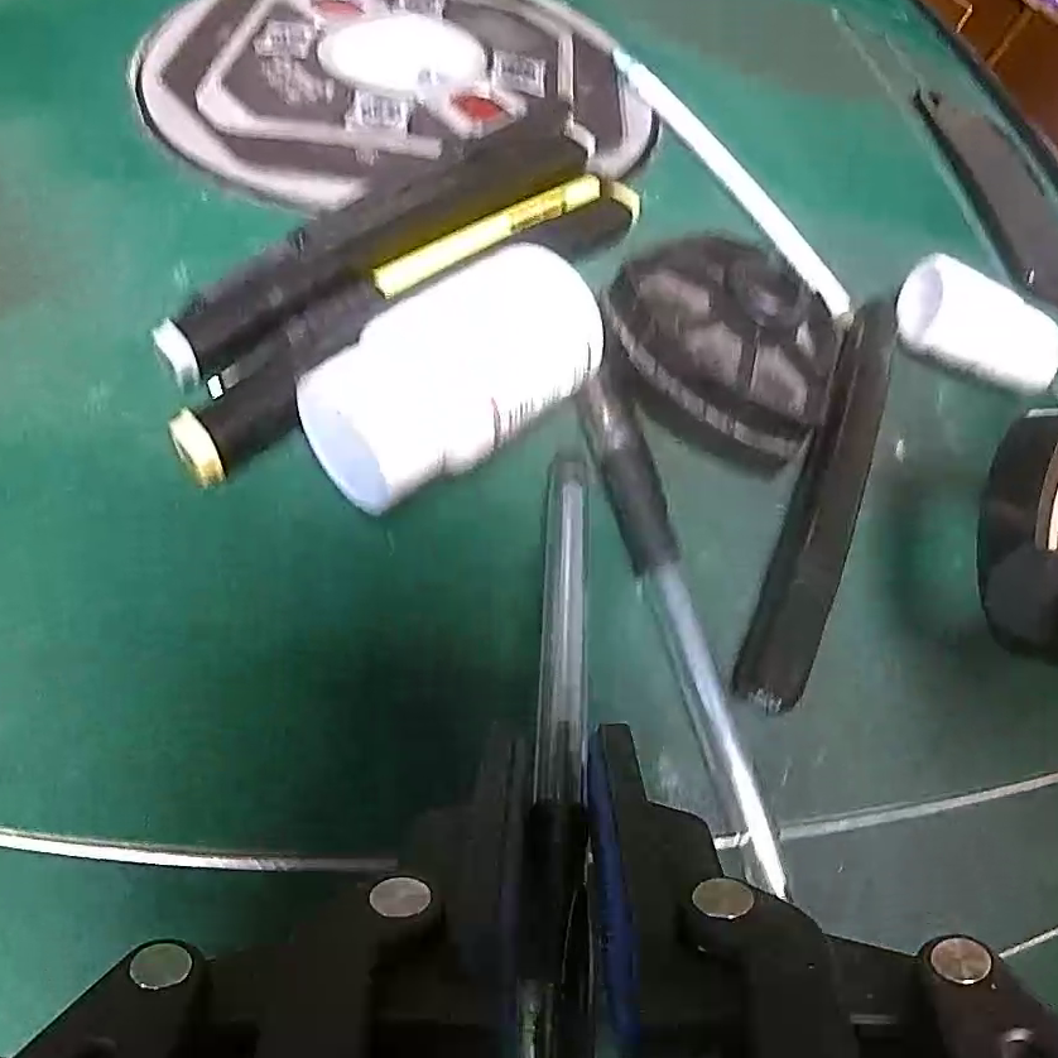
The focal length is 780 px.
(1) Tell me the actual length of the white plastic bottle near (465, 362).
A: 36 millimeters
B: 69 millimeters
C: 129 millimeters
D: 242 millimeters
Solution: B
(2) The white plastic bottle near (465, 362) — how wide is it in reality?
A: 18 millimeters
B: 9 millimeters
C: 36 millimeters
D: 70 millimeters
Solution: C
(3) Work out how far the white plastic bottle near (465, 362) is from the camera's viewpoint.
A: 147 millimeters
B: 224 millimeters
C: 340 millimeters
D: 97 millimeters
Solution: A
